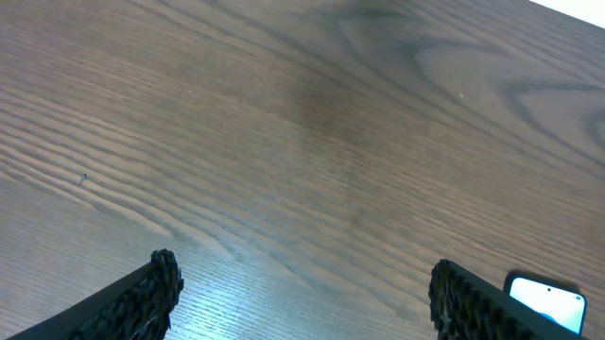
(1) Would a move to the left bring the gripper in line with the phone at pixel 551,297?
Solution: no
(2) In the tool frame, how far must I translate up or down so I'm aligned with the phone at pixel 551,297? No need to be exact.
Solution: down: 16 cm
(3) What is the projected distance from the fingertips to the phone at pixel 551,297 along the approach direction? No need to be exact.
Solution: about 13 cm
